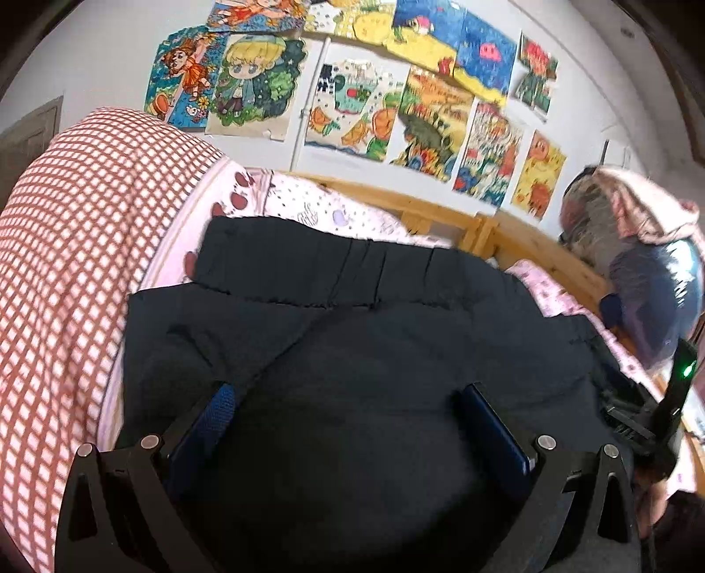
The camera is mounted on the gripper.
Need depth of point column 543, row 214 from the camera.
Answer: 0.94 metres
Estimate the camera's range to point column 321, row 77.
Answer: 0.57 metres
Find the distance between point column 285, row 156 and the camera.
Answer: 0.70 metres
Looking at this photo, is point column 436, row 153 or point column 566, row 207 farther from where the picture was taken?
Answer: point column 436, row 153
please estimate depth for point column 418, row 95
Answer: 0.64 metres
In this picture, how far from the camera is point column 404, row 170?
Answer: 0.78 metres
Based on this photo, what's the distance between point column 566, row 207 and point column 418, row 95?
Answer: 0.56 metres
